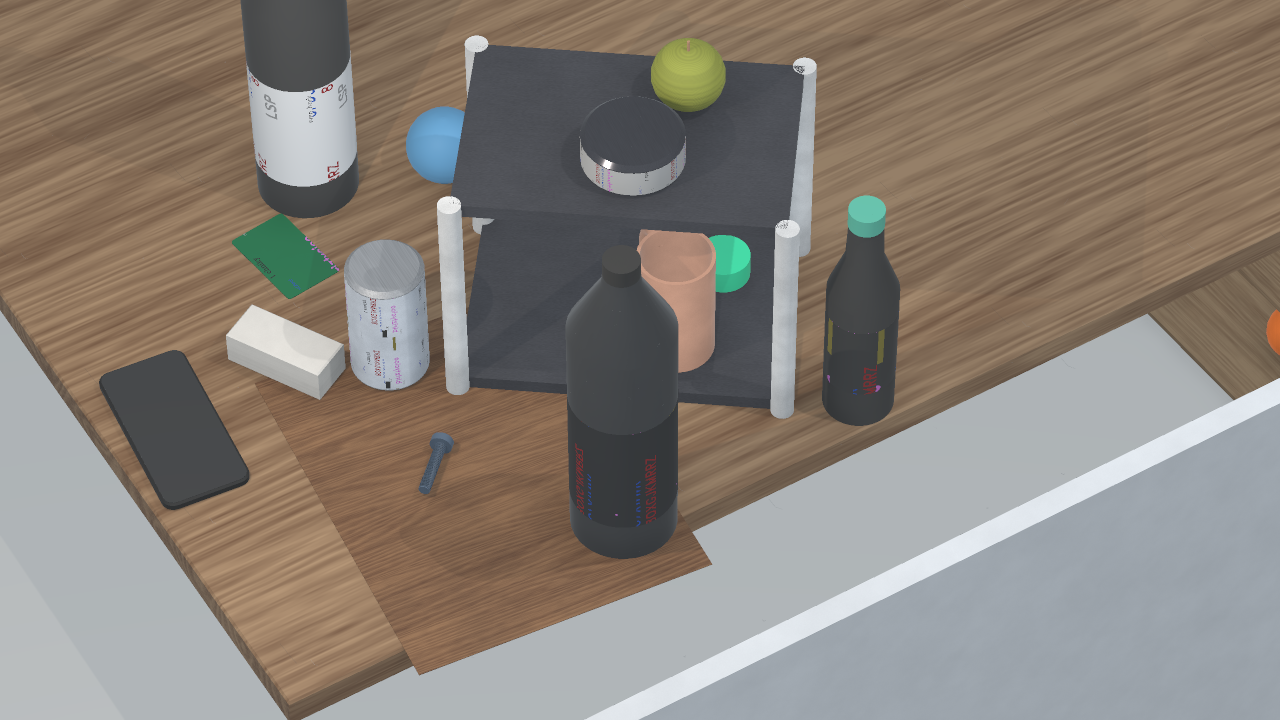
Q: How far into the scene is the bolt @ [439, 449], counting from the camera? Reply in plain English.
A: That's 3.87m.
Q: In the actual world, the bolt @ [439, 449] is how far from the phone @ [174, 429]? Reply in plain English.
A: About 0.22m, straight-line.
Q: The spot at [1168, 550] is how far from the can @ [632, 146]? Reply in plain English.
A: I get 0.55m.
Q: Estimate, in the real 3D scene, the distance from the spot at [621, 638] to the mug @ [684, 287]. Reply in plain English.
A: ~0.98m
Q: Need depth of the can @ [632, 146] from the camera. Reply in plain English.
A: Roughly 3.76m.
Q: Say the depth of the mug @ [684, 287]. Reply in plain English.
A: 3.85m.
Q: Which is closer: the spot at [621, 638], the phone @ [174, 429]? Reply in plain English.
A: It looks like the phone @ [174, 429] is nearer.
